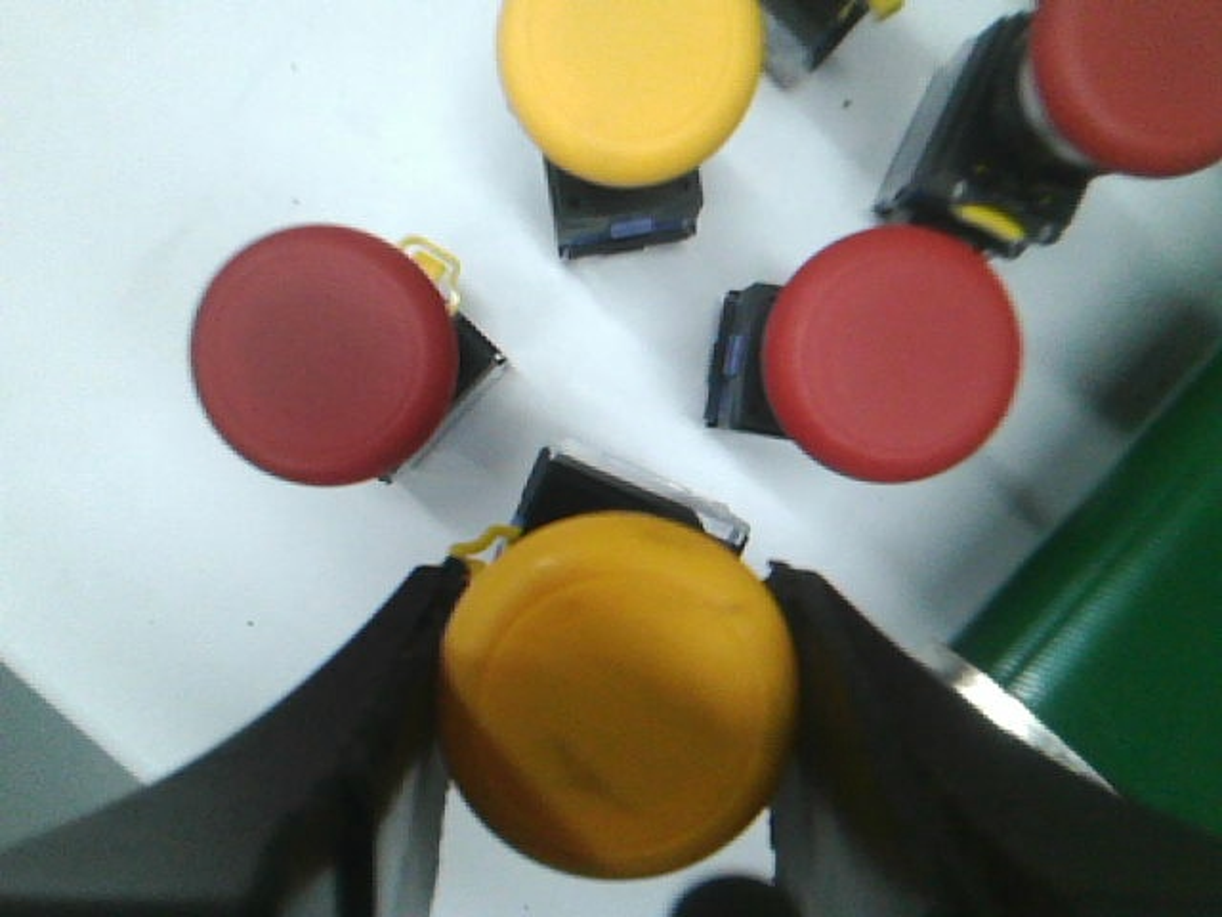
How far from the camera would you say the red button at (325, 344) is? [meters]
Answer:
0.135 m.
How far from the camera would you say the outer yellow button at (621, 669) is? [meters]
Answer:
0.099 m.
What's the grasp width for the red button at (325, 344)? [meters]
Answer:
0.038 m.
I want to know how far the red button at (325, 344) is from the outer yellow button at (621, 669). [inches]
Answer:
2.6 in.
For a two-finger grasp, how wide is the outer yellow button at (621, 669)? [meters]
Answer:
0.038 m.
